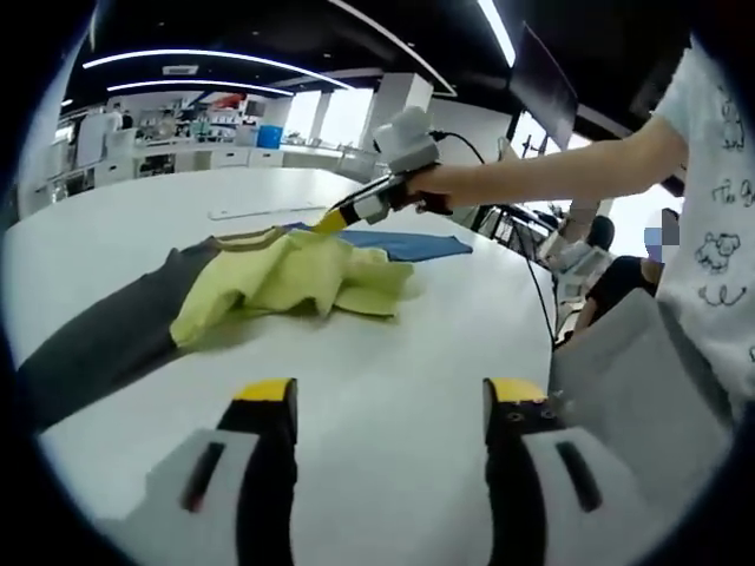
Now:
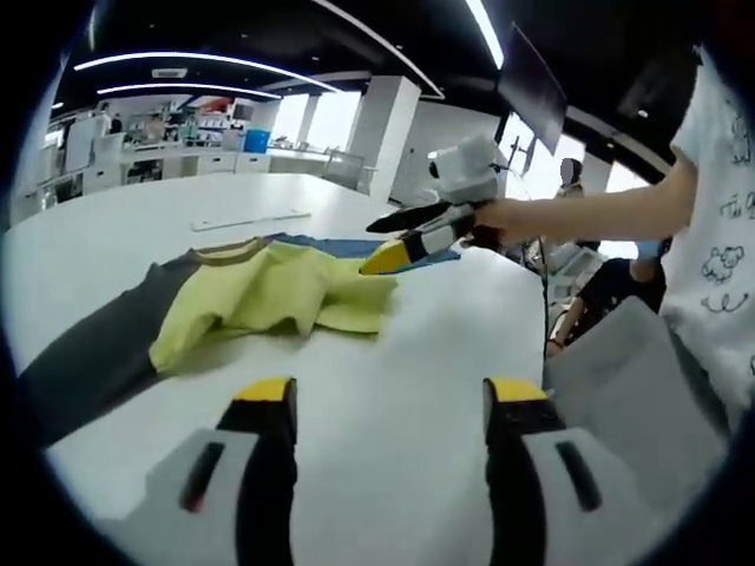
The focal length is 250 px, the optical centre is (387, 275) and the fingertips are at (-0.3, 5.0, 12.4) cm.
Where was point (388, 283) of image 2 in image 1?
[404, 270]
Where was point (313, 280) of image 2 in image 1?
[331, 265]
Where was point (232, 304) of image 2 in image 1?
[254, 286]
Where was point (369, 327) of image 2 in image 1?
[386, 310]
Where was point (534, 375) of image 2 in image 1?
[541, 369]
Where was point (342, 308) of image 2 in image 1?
[360, 292]
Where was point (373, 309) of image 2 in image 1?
[389, 294]
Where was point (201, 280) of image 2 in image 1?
[221, 264]
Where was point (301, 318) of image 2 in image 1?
[320, 300]
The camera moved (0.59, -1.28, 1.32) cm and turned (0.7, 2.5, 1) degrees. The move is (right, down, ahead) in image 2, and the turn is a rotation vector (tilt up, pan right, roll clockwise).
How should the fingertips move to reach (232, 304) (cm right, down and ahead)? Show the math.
In image 1: (254, 286)
Lens distortion: too large to triangulate
Depth by eye ≈ 20.4 cm
Right of the camera ≈ -14.8 cm
Down from the camera ≈ 2.8 cm
Offset = (right, down, depth) - fingertips = (-14.8, 2.8, 20.4) - (-0.3, 5.0, 12.4) = (-14.5, -2.2, 8.0) cm
Would closing now pinch that exact spot? no
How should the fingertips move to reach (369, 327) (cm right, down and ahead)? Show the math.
In image 1: (386, 310)
Lens distortion: small
Without the rotation = (386, 310) rotated by (-0.7, -2.5, -1) degrees = (376, 313)
Disparity in y = 313 - 327 = -14 px
Pixels from centre = 313 - 275 = 38 px
Depth = (focal length × move down - pixels from centre × move ahead) / disparity = (250 × (-1.28) - 38 × 1.32) / (-14) = (-320 - 50.16) / (-14) = -370.16 / (-14) = 26.4 cm
Right of the camera = (x - centre x) × depth / focal length = (369 - 387) × 26.4 / 250 = -1.9 cm
Down from the camera = (y - centre y) × depth / focal length = (327 - 275) × 26.4 / 250 = 5.5 cm
Offset = (right, down, depth) - fingertips = (-1.9, 5.5, 26.4) - (-0.3, 5.0, 12.4) = (-1.6, 0.5, 14.0) cm
Would closing now pinch that exact spot? no
